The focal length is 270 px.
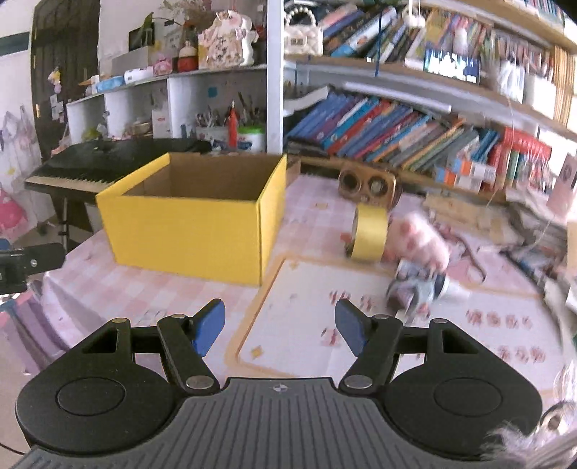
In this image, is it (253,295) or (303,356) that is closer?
(303,356)

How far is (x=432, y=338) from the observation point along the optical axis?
70 mm

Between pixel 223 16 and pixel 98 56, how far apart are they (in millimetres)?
1097

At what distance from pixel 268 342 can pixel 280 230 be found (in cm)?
23.0

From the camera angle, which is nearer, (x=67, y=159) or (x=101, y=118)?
(x=67, y=159)

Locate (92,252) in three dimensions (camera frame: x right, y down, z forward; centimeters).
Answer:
(-32.5, 2.1, 39.2)

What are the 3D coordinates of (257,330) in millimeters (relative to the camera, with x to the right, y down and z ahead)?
(-22, 98, 283)

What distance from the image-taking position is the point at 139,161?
723mm

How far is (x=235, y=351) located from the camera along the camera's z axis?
0.847 feet

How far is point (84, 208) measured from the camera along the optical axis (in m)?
1.338

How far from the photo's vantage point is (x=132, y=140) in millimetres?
854

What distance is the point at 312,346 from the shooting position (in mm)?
266

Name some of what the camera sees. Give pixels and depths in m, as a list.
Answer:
- tape roll (368, 233): 0.344 m
- empty yellow box (188, 231): 0.309 m
- worktop (307, 325): 0.290 m

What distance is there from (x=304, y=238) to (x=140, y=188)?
28.9 centimetres

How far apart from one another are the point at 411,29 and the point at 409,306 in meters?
0.700

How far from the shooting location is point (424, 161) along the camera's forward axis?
65.9 centimetres

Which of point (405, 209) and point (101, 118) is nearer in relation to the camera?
point (405, 209)

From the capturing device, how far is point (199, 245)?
12.54 inches
